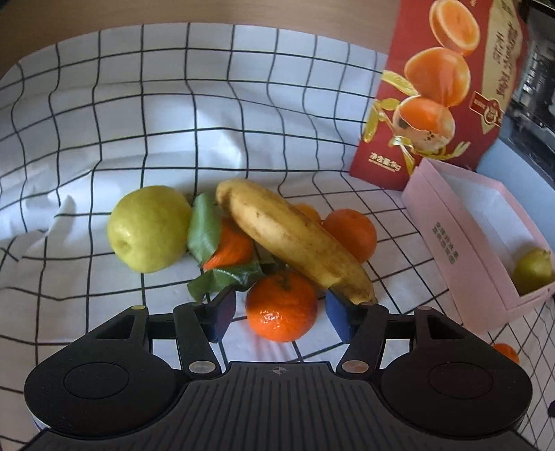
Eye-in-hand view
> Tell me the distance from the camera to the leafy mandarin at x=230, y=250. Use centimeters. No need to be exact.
approximately 17 cm
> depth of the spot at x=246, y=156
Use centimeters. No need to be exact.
approximately 23 cm
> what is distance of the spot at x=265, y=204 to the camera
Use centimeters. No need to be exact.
approximately 16 cm
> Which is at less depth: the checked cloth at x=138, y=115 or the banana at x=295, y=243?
the banana
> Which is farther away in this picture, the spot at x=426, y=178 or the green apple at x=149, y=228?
the spot at x=426, y=178
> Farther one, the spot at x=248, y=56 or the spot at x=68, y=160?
the spot at x=248, y=56
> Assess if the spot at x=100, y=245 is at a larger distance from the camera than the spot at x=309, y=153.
no
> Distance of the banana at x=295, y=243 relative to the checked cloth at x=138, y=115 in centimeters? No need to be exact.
approximately 18 cm
